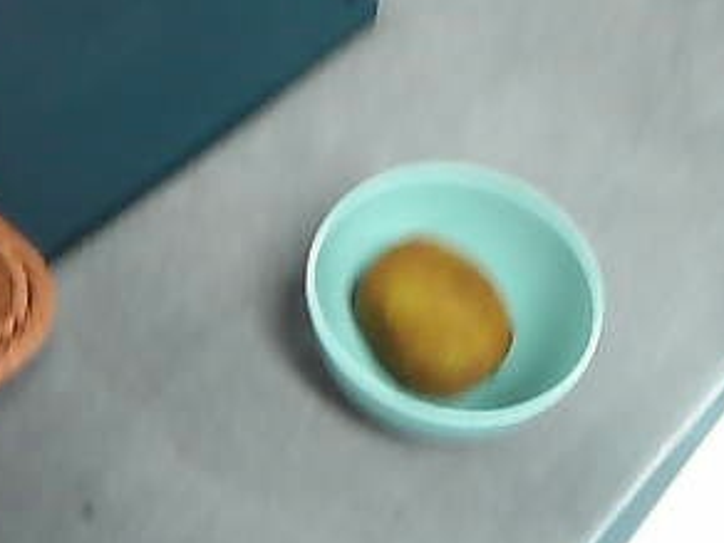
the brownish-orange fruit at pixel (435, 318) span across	6 cm
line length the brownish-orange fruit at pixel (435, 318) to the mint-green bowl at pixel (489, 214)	6 cm
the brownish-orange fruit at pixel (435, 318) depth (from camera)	46 cm
